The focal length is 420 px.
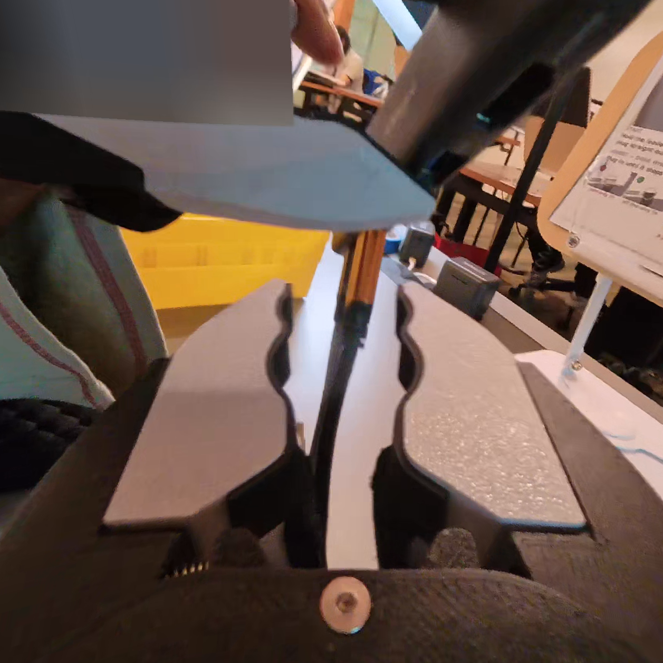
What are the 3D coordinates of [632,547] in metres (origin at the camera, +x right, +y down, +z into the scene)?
(0.043, 0.030, 0.060)

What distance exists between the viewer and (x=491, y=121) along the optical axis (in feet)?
0.214

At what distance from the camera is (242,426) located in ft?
0.260

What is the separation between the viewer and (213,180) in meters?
0.077

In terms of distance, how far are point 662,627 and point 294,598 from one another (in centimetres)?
4.5

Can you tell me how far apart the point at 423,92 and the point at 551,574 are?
3.11 inches

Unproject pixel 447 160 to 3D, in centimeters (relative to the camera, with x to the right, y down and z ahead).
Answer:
(2.1, -3.2, 7.6)

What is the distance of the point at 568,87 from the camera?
4.500ft

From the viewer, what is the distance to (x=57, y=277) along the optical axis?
0.639 feet

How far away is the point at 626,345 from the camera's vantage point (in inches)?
72.82

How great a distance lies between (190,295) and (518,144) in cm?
282.7

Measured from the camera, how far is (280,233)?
43.2cm

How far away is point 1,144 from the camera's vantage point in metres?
0.077

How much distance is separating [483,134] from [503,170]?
2474mm

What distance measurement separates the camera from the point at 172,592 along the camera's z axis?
0.053m

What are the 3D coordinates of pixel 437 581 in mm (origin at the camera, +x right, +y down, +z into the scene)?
(13, 30, 53)

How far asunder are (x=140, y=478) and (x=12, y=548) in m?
0.017
